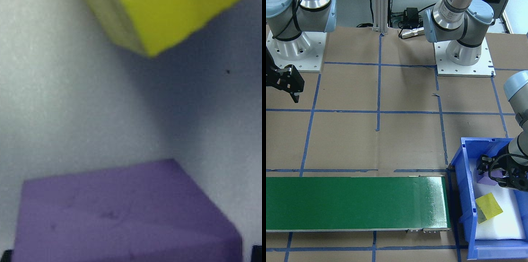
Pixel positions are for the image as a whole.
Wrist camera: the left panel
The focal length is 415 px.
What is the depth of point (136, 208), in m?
0.125
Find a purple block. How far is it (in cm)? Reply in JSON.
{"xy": [124, 242], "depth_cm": 10.9}
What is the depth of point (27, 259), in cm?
10.8
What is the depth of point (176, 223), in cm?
11.5
